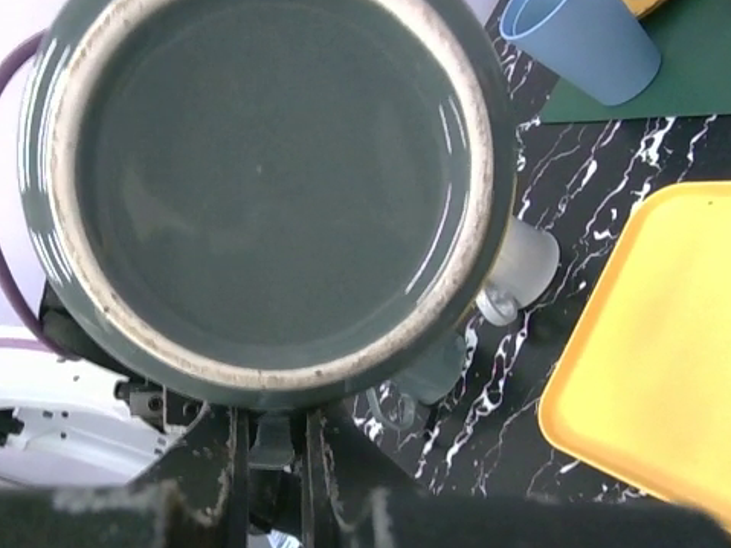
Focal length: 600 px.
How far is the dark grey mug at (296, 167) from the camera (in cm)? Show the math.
Physical size: about 8.1 cm
Endpoints: (22, 167), (513, 167)
Size in the image = 513 - 22 = 491 px
Depth = focal length * physical size / size in the image = 600 * 8.1 / 491 = 9.9 cm
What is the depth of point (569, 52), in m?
0.51
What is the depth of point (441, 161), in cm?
10.1
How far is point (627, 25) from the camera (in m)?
0.50
